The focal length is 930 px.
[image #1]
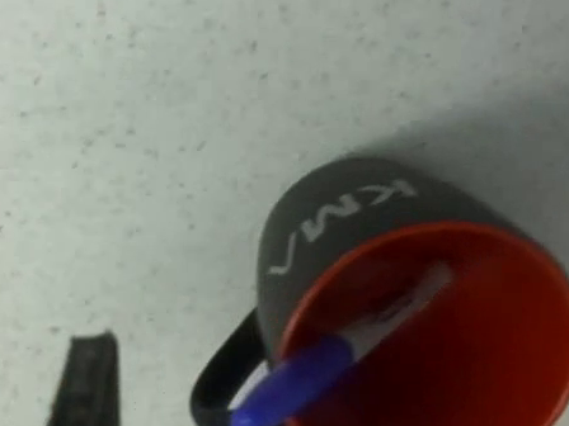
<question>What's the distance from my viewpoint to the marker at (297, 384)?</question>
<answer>10.0 in.</answer>
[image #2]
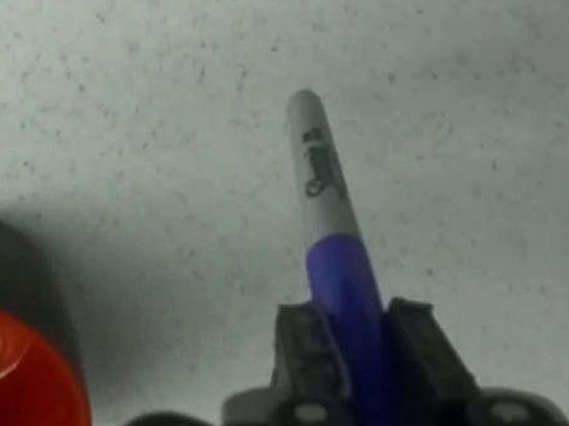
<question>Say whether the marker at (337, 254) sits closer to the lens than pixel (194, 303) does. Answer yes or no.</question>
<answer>Yes.</answer>
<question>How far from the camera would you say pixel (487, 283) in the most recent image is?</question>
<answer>15.3 in.</answer>
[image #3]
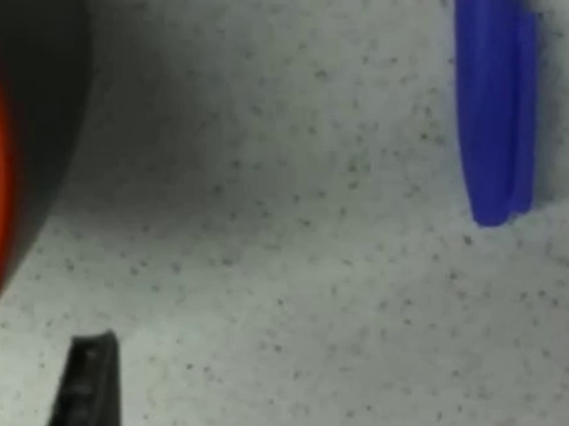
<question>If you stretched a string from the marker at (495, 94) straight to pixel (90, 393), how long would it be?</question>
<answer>4.1 in.</answer>
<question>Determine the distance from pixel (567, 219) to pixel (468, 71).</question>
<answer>1.7 in.</answer>
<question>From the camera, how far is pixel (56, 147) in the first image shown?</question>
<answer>12.5 in.</answer>
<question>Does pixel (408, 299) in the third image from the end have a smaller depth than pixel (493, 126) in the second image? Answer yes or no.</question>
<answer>Yes.</answer>
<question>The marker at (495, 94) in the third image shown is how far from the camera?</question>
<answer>7.6 in.</answer>
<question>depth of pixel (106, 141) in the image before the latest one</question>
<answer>12.8 in.</answer>
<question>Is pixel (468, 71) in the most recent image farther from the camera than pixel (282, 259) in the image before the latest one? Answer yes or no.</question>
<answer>No.</answer>
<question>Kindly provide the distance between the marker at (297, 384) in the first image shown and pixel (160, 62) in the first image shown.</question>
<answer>4.8 in.</answer>
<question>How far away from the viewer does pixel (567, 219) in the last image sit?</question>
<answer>8.4 in.</answer>
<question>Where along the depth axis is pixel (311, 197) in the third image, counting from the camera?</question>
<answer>8.4 in.</answer>
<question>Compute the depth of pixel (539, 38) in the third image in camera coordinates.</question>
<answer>7.8 in.</answer>
